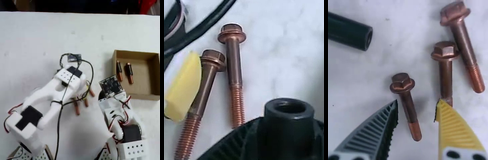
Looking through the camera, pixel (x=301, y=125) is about 114 mm away.
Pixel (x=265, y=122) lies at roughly 121 mm from the camera.
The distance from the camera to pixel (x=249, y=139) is 116 mm.
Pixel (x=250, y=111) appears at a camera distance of 220 mm.
